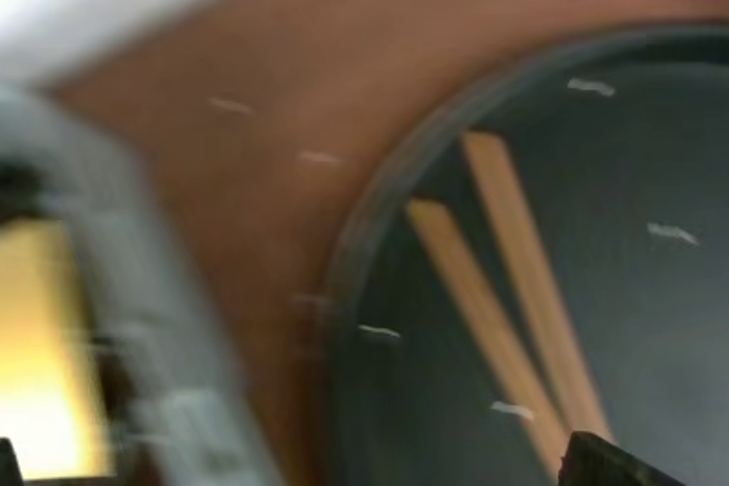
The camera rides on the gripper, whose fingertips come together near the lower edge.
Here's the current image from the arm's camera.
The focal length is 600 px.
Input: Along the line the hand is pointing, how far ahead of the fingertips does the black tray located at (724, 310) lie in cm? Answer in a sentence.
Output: The remaining forward travel before the fingers are even with the black tray is 18.0 centimeters.
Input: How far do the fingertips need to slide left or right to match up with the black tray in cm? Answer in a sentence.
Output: Taken left-right from the claw, the black tray is located 21.1 centimeters to the right.
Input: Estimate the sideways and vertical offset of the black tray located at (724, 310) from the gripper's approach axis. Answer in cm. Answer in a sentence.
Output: The in-plane displacement from the gripper axis to the black tray located at (724, 310) amounts to 21.1 centimeters to the right and 7.9 centimeters down.
